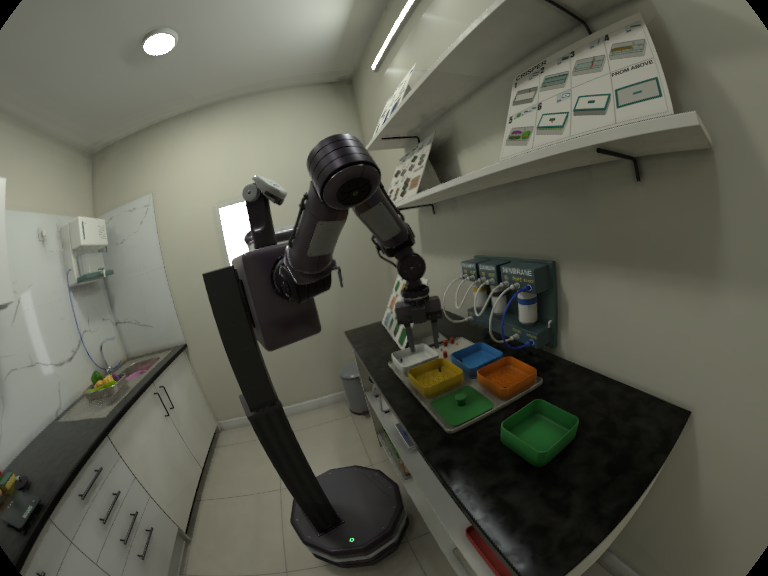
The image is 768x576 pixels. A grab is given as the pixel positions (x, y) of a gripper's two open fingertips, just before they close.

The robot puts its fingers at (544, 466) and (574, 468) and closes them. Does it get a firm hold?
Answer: No

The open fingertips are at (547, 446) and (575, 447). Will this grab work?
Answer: Yes

